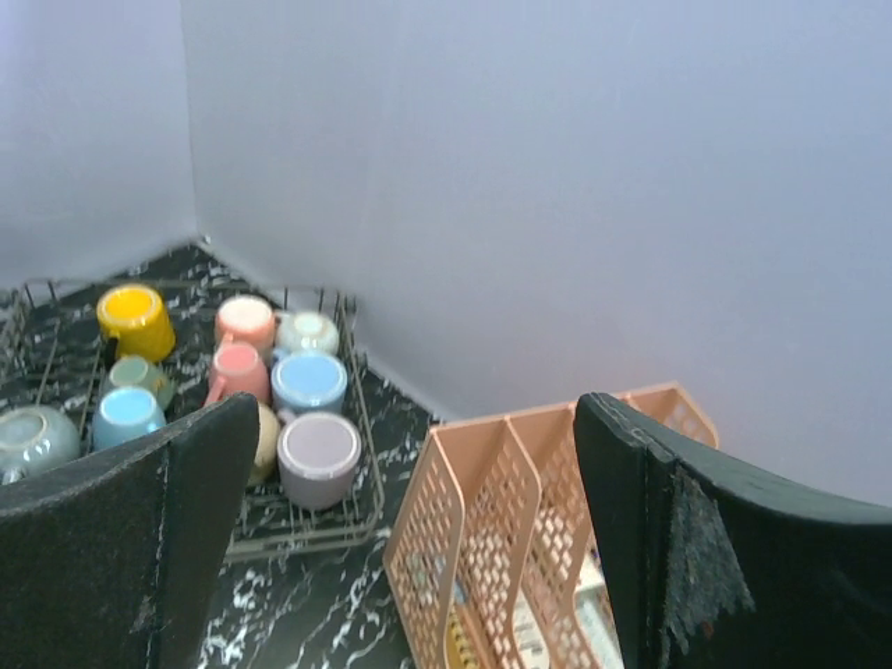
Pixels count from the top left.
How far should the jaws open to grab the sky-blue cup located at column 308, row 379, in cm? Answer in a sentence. I'd put it at 9.8 centimetres.
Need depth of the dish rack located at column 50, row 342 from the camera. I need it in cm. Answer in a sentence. The dish rack located at column 50, row 342 sits about 80.1 centimetres away.
